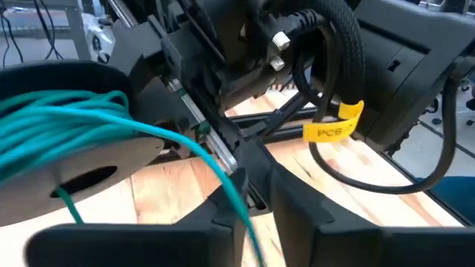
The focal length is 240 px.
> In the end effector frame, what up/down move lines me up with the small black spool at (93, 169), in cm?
up: 0.5 cm
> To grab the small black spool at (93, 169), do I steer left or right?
left
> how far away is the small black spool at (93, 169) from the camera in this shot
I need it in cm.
10.5 cm
